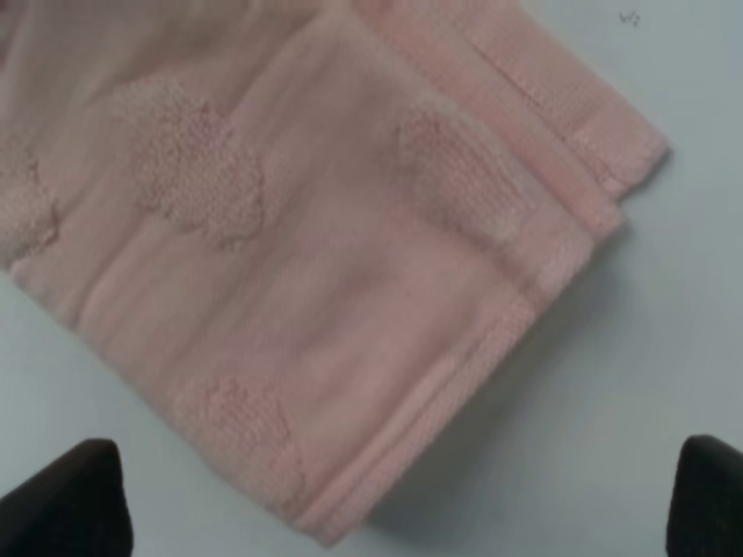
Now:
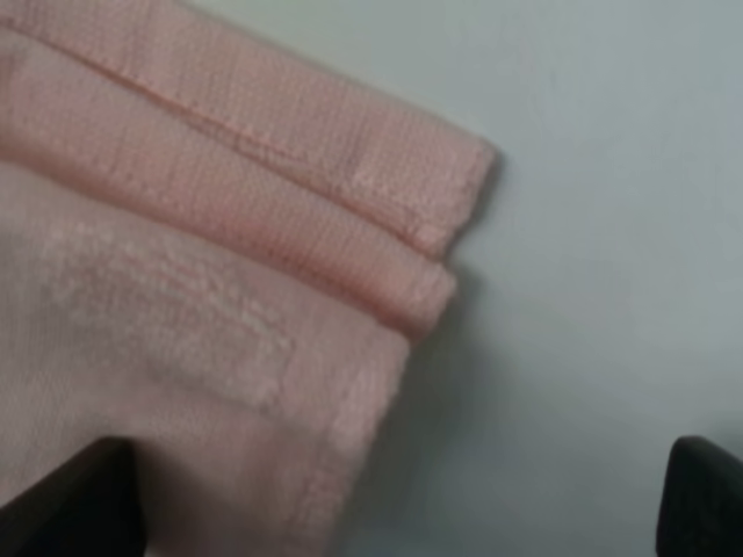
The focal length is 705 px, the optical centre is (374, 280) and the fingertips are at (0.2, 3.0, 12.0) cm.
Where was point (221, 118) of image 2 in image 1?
[508, 71]
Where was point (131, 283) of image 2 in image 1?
[457, 139]
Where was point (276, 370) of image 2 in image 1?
[520, 221]
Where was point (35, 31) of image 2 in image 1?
out of view
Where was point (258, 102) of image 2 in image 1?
[536, 68]
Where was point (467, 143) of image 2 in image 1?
[655, 132]
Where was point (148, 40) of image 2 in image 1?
[480, 11]
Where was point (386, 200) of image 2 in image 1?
[592, 154]
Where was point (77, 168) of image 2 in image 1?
[421, 69]
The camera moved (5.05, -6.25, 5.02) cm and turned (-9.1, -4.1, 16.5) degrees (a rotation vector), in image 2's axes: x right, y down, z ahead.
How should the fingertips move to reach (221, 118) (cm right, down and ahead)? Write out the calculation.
In image 1: (508, 71)
Lens distortion: small
Without the rotation = (508, 71) rotated by (9.1, 4.1, -16.5) degrees = (484, -101)
Parallax in x = 484 - 221 = 263 px
Pixels from centre = 484 - 374 = 110 px
Depth = (focal length * move right - pixels from centre * move ahead) / parallax = (705 * 5.05 - 110 * 5.02) / 263 = (3560.25 - 552.2) / 263 = 3008.05 / 263 = 11.4 cm
Right of the camera = (x - centre x) * depth / focal length = (221 - 374) * 11.4 / 705 = -2.5 cm
Down from the camera = (y - centre y) * depth / focal length = (118 - 280) * 11.4 / 705 = -2.6 cm
Offset = (right, down, depth) - fingertips = (-2.5, -2.6, 11.4) - (0.2, 3.0, 12.0) = (-2.7, -5.6, -0.6) cm
Between the fingers? no
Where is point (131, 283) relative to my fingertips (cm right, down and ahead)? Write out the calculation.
In image 1: (457, 139)
Lens distortion: small
Without the rotation = (457, 139) rotated by (9.1, 4.1, -16.5) degrees = (450, -9)
Parallax in x = 450 - 131 = 319 px
Pixels from centre = 450 - 374 = 76 px
Depth = (focal length * move right - pixels from centre * move ahead) / parallax = (705 * 5.05 - 76 * 5.02) / 319 = (3560.25 - 381.52) / 319 = 3178.73 / 319 = 10.0 cm
Right of the camera = (x - centre x) * depth / focal length = (131 - 374) * 10.0 / 705 = -3.4 cm
Down from the camera = (y - centre y) * depth / focal length = (283 - 280) * 10.0 / 705 = 0.0 cm
Offset = (right, down, depth) - fingertips = (-3.4, 0.0, 10.0) - (0.2, 3.0, 12.0) = (-3.6, -3.0, -2.0) cm
Between the fingers? no
